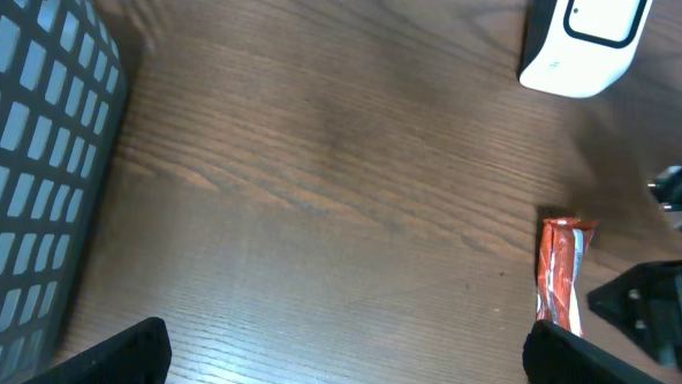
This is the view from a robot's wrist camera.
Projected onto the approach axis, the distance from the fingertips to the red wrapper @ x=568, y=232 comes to 25 centimetres.
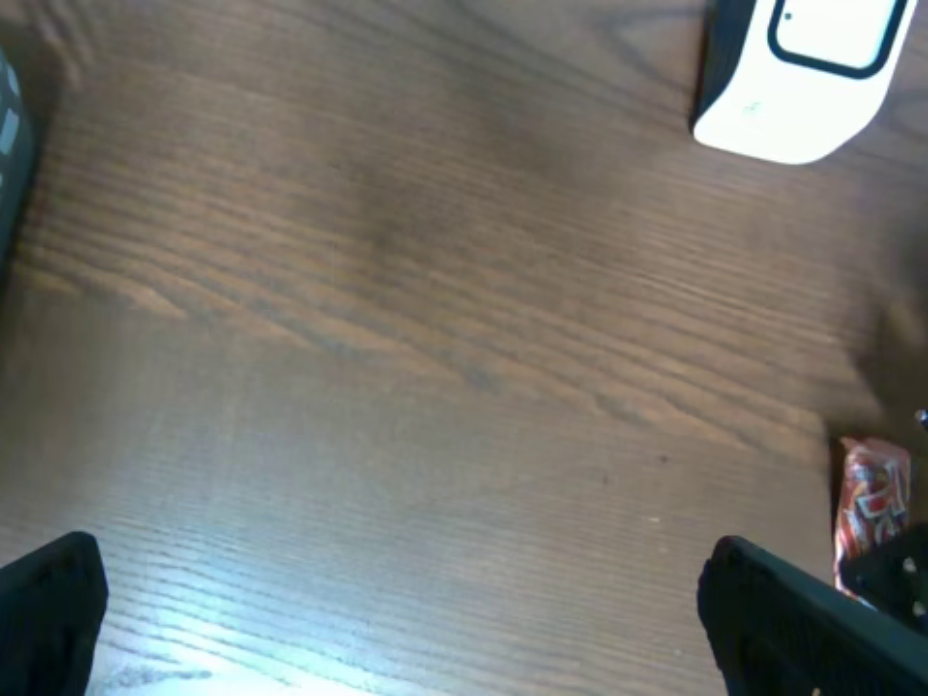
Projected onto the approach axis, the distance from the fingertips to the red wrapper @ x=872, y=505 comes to 23 centimetres.
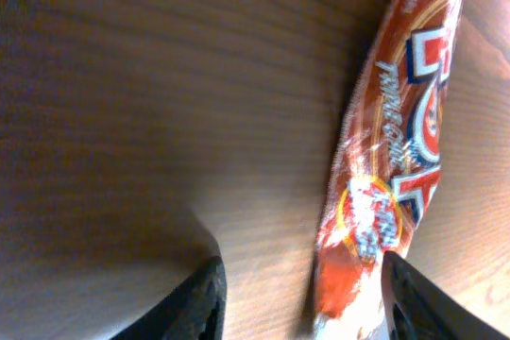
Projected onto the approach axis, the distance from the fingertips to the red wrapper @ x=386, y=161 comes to 3 centimetres.
